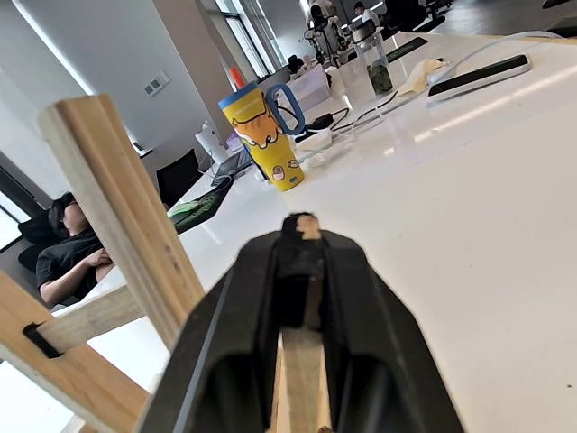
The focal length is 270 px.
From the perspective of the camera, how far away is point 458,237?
0.247 m

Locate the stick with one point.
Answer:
(302, 360)

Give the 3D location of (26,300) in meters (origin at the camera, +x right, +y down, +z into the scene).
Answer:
(-0.198, 0.053, 0.201)

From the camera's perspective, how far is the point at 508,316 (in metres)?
0.177

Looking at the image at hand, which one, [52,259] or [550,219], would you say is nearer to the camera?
[550,219]

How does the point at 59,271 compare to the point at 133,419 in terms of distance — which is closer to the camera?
the point at 133,419

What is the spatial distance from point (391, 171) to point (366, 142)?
17.9 centimetres

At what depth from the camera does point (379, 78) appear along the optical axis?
74.6 centimetres

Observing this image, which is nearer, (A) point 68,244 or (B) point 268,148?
(B) point 268,148

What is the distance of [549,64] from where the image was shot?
16.23 inches

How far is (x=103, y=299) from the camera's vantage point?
18.1cm

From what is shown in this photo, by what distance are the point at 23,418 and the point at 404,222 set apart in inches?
23.33

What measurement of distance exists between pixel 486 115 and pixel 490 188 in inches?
7.33

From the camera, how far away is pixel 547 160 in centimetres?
26.3

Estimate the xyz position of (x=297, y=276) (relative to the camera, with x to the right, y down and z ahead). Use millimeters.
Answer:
(1, 13, 73)

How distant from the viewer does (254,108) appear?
0.500 meters

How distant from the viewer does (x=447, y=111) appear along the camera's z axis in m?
0.469

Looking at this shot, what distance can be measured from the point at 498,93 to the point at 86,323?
59.1 cm
